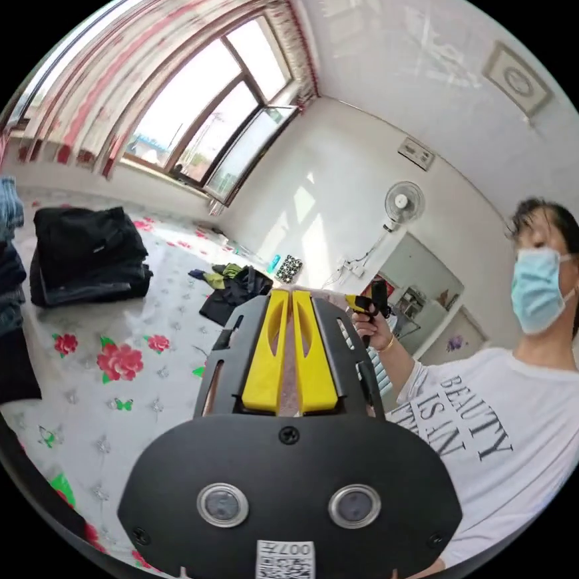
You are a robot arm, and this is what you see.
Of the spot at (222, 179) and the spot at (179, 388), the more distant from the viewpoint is the spot at (222, 179).
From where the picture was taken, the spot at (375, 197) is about 198 centimetres away.
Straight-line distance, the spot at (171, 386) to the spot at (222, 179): 252 centimetres.
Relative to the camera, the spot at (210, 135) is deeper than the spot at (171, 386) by 129 centimetres.
